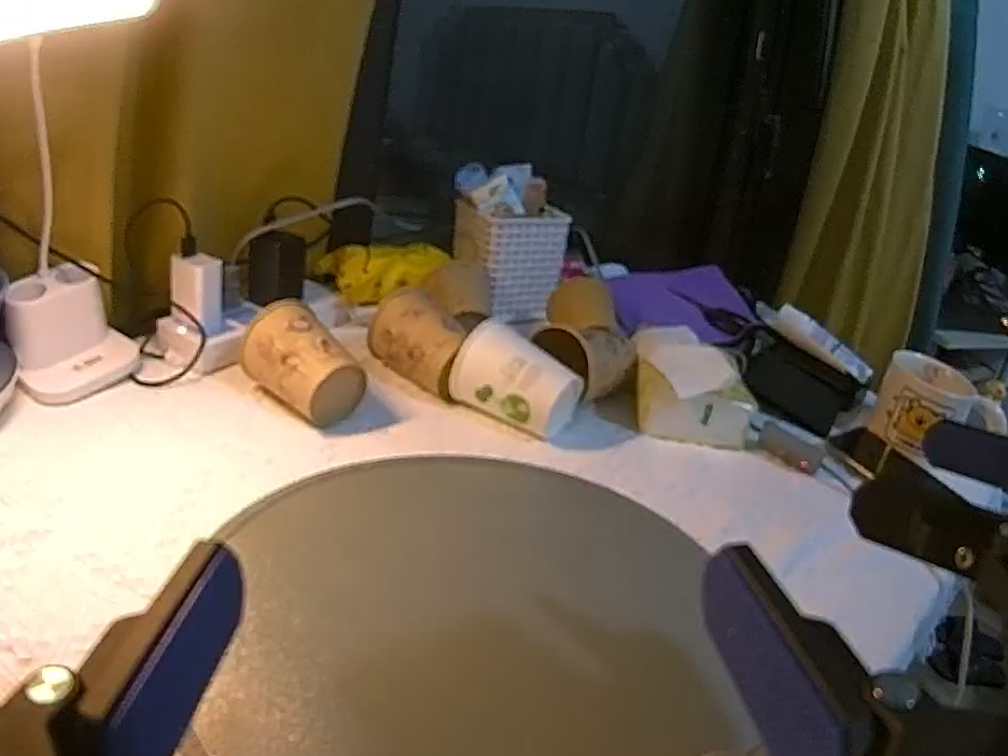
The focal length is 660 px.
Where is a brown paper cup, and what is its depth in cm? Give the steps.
Position in the image: (289, 350)
Opposite edges: (256, 318), (350, 413)
Span in pixels = √((350 − 256)² + (413 − 318)²) = 134 px
Physical span ≈ 10.2 cm
Distance from the camera = focal length × physical span ÷ span in pixels = 660 × 10.2 ÷ 134 = 50.2 cm
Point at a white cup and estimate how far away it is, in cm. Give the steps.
Position in the image: (499, 375)
Opposite edges: (458, 351), (574, 409)
Span in pixels = √((574 − 458)² + (409 − 351)²) = 130 px
Physical span ≈ 9.7 cm
Distance from the camera = focal length × physical span ÷ span in pixels = 660 × 9.7 ÷ 130 = 49.2 cm
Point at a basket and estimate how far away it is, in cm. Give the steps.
Position in the image: (522, 253)
Opposite edges: (456, 257), (561, 266)
Span in pixels = √((561 − 456)² + (266 − 257)²) = 105 px
Physical span ≈ 11.4 cm
Distance from the camera = focal length × physical span ÷ span in pixels = 660 × 11.4 ÷ 105 = 71.7 cm
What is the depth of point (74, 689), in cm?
7.1
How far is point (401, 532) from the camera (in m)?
0.378
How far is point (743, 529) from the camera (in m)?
0.421
